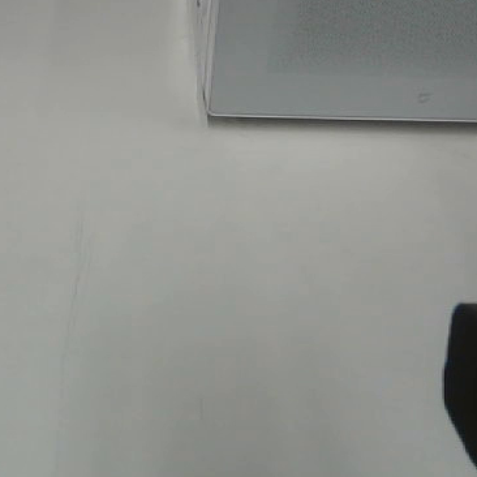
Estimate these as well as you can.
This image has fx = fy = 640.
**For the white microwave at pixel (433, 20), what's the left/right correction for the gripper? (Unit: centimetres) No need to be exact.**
18 centimetres to the right

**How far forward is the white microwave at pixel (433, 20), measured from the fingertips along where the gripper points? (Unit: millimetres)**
~372 millimetres

